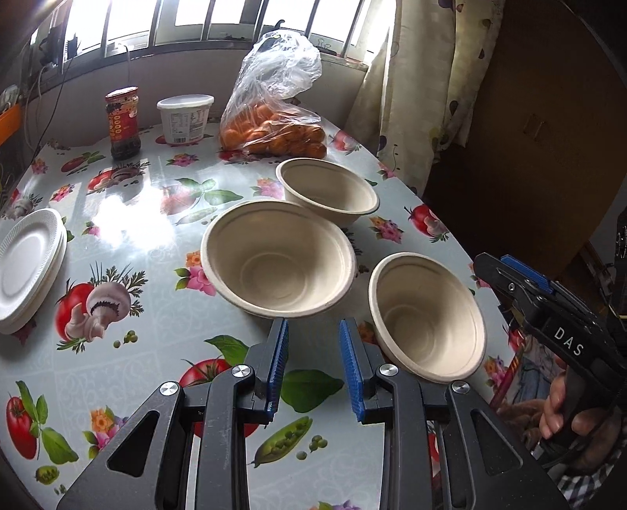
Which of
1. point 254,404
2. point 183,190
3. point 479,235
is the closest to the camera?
point 254,404

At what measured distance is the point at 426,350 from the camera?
0.210 m

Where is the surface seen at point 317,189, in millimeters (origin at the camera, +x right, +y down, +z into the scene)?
(8, -105, 332)

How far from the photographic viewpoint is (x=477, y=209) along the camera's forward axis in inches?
31.67

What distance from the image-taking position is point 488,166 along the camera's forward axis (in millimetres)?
713

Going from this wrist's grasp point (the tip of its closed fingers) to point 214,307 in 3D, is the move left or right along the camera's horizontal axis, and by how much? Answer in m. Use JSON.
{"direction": "left", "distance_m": 0.086}

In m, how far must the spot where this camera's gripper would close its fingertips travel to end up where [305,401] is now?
0.080

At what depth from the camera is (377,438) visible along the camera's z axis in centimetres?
15.2

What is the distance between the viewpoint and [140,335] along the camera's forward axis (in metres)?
0.161

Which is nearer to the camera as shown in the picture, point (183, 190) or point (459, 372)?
point (459, 372)

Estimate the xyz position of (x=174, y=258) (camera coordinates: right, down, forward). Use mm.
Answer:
(-141, -5, 220)

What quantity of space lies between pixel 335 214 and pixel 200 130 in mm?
362

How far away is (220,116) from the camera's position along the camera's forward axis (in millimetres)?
529

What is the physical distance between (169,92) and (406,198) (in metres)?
0.628

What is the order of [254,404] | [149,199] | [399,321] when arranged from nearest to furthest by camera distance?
[254,404] < [399,321] < [149,199]

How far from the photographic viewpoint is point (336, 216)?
24.8 centimetres

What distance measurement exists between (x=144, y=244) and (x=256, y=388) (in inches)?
9.12

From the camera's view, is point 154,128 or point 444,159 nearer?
point 154,128

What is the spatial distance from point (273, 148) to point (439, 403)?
0.440m

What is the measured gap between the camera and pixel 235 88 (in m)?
0.337

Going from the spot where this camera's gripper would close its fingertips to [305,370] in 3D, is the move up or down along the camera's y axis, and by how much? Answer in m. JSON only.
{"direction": "down", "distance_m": 0.052}

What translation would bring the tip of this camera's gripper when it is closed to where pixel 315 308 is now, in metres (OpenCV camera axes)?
(0.003, -0.003, 0.040)

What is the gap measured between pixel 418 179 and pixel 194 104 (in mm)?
547

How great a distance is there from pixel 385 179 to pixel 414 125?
0.750ft

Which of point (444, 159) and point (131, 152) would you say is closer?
point (131, 152)

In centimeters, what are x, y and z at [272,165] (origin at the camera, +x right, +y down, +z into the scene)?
(-6.8, -16.9, 38.6)

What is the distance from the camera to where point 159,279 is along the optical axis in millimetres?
199
